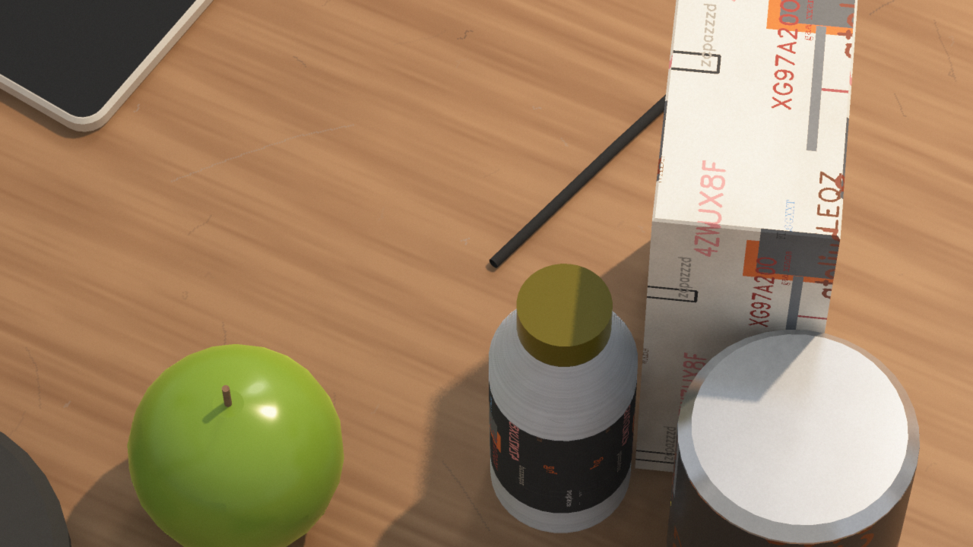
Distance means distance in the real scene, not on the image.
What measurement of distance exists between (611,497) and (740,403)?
0.10m

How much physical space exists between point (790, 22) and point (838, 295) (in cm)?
16.4

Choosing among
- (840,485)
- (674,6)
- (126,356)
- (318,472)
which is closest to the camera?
(840,485)

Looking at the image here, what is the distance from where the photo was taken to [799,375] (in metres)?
0.96

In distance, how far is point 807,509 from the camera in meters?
0.94

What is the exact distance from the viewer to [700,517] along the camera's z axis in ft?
3.14

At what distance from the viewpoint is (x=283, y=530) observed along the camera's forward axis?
1.02 m

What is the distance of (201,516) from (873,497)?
0.720 ft

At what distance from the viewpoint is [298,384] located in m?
1.02

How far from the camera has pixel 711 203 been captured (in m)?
0.94

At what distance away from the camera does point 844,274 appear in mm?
1110

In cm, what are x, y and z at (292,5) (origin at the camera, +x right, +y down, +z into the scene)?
(-7.3, -10.0, 117.3)

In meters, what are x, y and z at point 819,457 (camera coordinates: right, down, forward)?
(0.101, 0.056, 0.949)

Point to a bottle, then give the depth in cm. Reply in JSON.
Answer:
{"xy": [562, 402], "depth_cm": 98.8}

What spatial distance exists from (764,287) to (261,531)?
0.19 metres

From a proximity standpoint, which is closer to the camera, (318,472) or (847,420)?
(847,420)

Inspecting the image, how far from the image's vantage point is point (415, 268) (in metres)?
1.11

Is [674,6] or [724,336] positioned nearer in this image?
[724,336]
